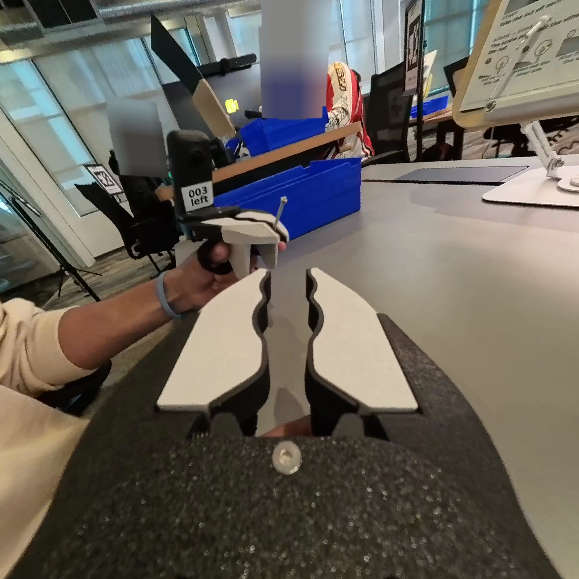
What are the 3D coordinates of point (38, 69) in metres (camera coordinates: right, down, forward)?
(-3.553, -3.114, 3.434)

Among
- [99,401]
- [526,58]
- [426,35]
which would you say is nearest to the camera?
[526,58]

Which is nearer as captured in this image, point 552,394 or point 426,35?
point 552,394

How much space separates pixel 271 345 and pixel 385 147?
5.435ft

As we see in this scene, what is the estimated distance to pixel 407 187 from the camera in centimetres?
57.2

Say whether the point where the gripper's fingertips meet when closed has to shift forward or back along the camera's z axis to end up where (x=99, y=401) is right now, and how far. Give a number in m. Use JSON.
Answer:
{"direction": "forward", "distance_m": 1.038}

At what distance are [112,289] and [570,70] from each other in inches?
139.97

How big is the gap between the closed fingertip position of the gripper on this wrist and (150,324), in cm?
29.0

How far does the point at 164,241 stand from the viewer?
6.994 ft

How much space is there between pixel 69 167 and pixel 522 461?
5700 millimetres

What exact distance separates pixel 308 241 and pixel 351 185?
14.8cm

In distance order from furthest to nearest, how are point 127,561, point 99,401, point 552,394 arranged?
point 99,401
point 552,394
point 127,561

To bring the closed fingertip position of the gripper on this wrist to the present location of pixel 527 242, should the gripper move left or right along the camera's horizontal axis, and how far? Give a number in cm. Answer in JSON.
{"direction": "right", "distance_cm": 27.5}

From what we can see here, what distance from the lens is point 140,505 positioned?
0.04 m

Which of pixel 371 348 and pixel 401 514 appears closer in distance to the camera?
pixel 401 514

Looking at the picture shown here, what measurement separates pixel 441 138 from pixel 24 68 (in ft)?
18.25

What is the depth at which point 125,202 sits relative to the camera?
13.844 feet

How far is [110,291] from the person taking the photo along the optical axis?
9.396ft

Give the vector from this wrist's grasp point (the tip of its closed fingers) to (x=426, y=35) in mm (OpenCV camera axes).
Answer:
(2750, -5076, 4719)

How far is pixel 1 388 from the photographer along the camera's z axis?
0.26 metres

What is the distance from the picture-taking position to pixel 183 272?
312 millimetres

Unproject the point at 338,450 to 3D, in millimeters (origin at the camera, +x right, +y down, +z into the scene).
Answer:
(10, 33, 50)

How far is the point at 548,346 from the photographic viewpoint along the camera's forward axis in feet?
0.57

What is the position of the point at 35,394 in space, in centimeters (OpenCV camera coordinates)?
(-35.9, 14.8, 34.3)

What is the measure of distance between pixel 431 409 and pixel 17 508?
314 mm

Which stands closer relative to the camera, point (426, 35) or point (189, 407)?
point (189, 407)

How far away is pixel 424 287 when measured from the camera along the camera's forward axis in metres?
0.26
